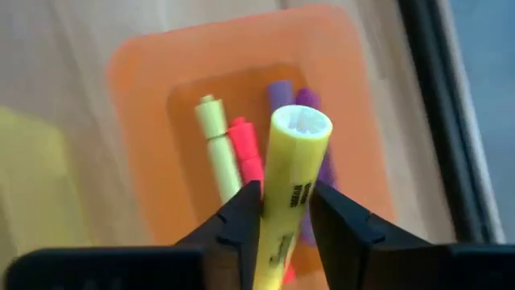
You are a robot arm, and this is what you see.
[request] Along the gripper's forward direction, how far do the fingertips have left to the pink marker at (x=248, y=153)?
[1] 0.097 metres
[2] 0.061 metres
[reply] [2]
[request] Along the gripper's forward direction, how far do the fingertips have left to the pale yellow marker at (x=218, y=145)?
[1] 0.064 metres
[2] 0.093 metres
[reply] [1]
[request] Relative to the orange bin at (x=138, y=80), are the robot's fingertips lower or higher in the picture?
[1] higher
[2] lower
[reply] [2]
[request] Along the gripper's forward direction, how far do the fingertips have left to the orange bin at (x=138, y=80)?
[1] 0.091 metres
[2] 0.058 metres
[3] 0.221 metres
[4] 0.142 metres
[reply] [1]
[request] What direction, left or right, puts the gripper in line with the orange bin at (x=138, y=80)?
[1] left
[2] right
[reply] [1]
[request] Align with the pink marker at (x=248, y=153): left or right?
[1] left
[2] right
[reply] [1]
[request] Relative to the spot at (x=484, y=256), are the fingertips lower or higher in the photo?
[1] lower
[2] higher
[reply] [2]
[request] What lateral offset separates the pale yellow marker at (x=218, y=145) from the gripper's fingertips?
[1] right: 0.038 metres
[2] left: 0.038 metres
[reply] [2]
